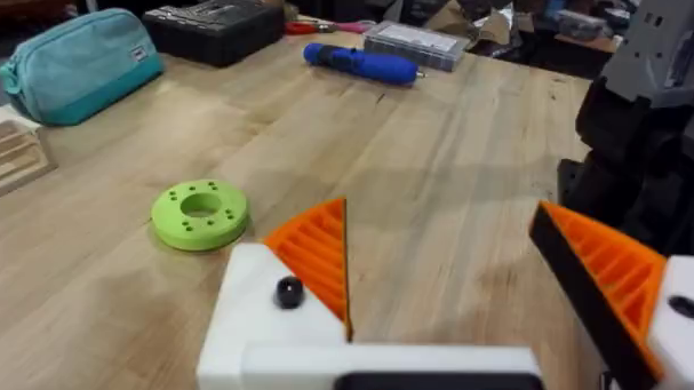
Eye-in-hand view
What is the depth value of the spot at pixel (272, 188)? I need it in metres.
The camera is 0.461 metres from the spot at pixel (272, 188).
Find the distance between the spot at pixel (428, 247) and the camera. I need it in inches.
Close to 16.2 inches.
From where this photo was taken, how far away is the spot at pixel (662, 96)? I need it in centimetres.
Looks like 34.5 centimetres.
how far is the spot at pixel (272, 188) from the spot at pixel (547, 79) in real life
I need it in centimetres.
That's roughly 64.4 centimetres.
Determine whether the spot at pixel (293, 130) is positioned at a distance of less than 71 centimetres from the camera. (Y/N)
Y
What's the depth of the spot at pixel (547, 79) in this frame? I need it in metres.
Roughly 0.831 metres from the viewpoint.
